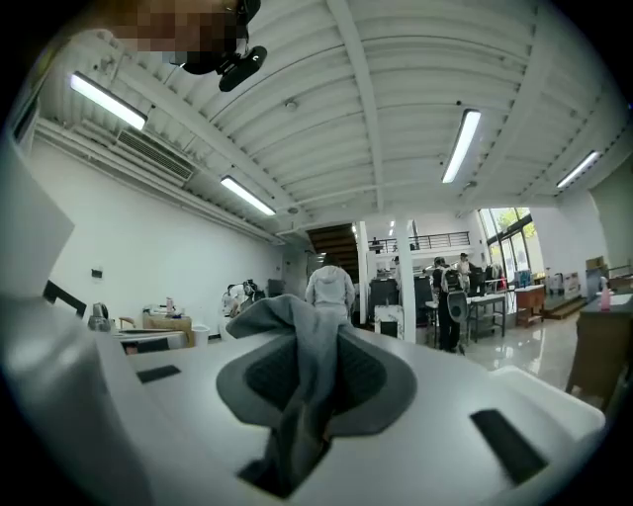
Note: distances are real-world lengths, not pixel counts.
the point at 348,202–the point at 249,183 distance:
2.02 m
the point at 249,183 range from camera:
2.40 m
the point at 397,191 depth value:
2.68 m
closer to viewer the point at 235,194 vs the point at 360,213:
the point at 235,194
